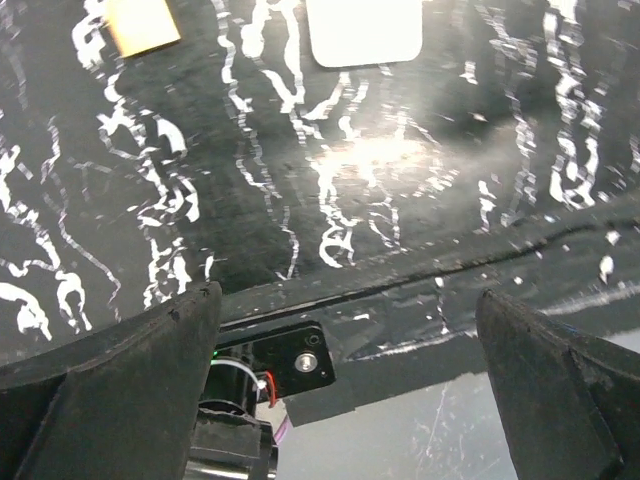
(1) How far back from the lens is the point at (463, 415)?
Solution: 447 mm
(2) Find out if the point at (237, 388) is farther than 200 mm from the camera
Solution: Yep
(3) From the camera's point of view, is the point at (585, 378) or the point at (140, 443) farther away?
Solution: The point at (140, 443)
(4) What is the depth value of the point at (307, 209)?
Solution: 349 mm
